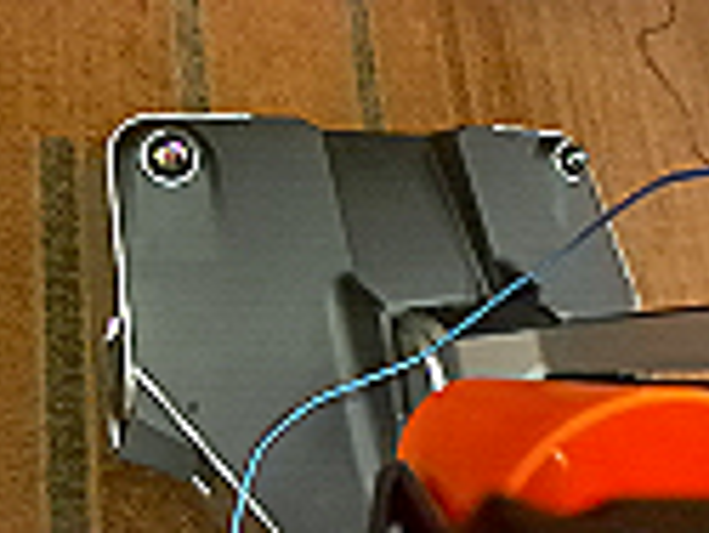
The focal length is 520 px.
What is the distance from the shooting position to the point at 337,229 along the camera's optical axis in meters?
0.528

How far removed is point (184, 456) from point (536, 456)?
383 millimetres

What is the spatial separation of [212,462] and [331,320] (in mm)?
164

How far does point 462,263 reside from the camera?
639mm

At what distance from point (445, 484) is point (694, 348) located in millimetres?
210

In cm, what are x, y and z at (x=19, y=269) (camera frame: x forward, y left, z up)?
(65.6, 44.1, -0.4)

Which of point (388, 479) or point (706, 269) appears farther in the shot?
point (706, 269)

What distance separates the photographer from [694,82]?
1519 millimetres

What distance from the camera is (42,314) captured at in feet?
2.158

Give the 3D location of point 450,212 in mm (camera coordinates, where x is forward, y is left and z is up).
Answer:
(654, -120, 68)

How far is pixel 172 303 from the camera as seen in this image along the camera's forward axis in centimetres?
45.1

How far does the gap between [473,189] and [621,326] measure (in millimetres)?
345

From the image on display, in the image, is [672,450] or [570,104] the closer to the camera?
[672,450]

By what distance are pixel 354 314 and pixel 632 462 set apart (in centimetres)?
35.8

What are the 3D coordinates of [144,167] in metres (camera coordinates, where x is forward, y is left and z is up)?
(0.473, 0.197, 0.093)

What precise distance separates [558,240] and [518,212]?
0.068 metres

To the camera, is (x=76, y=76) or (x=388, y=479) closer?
(x=388, y=479)

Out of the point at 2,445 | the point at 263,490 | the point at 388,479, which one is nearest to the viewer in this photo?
the point at 388,479

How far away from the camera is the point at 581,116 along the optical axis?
4.121 ft

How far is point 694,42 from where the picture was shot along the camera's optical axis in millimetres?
1559

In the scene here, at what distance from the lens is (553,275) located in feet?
2.153

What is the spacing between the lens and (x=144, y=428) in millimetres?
419

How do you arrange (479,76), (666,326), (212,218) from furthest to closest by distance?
(479,76) → (212,218) → (666,326)
